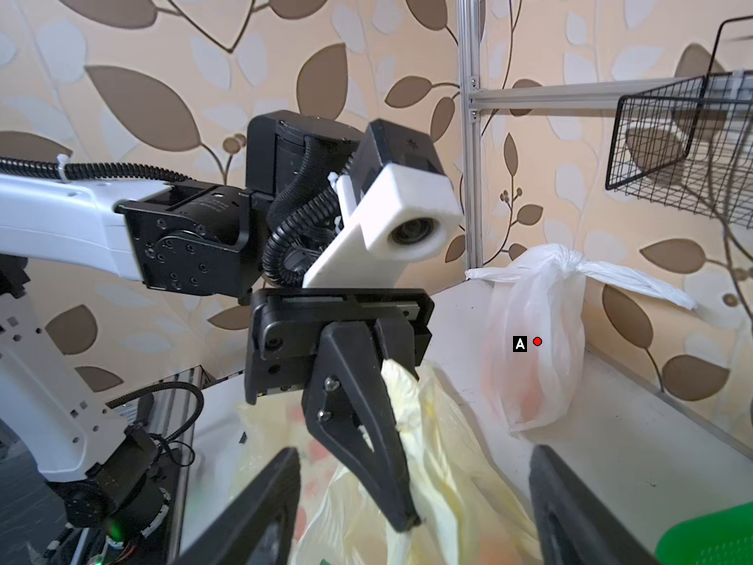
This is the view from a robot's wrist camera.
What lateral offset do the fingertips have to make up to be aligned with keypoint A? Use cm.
Right by 17.7 cm
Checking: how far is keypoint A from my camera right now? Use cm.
46.3 cm
